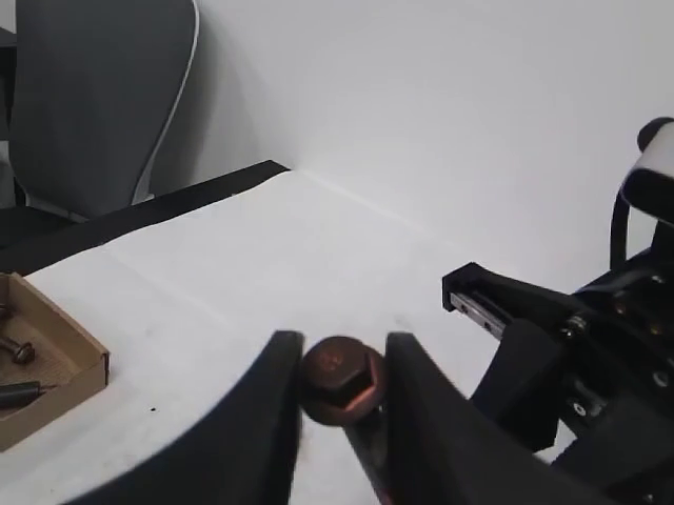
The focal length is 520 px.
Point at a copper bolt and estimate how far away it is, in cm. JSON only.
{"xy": [339, 375], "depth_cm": 10.5}
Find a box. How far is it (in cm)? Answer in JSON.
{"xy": [63, 348], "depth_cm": 48.9}
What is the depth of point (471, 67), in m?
0.70
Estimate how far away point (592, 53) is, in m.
0.61
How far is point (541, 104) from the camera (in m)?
0.66
